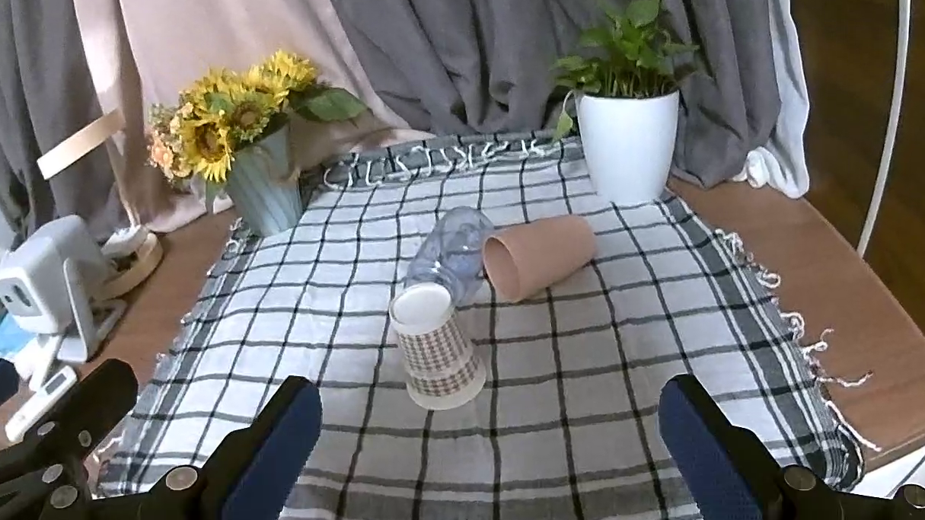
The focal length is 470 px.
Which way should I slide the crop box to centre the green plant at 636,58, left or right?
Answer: right
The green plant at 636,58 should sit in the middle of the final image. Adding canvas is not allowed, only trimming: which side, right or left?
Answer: left
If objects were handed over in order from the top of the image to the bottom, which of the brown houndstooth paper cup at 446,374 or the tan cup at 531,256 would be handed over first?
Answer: the tan cup
